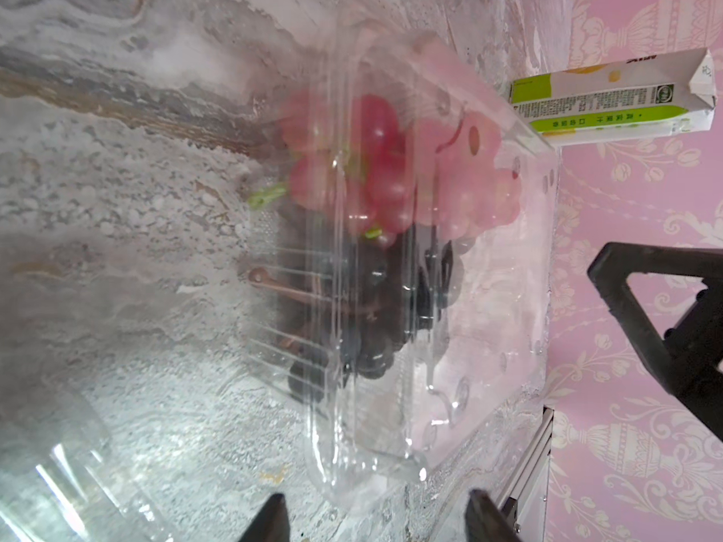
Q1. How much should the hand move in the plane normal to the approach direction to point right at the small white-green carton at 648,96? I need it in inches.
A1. Right: 8 in, up: 3 in

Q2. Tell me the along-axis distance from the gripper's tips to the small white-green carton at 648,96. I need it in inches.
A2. ~10 in

